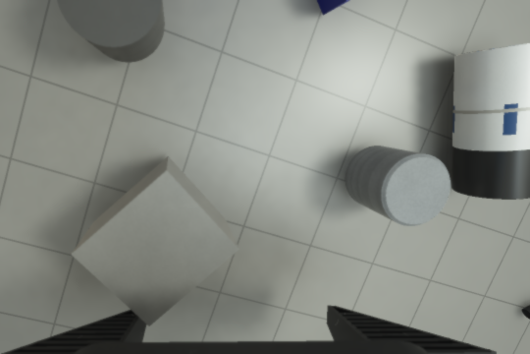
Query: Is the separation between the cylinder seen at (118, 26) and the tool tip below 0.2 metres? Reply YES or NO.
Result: YES
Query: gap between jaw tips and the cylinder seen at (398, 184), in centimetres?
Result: 8.4 centimetres
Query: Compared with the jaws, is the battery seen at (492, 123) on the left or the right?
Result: right
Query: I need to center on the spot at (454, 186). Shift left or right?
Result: right
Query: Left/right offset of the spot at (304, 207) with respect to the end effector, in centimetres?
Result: right 3.4 centimetres
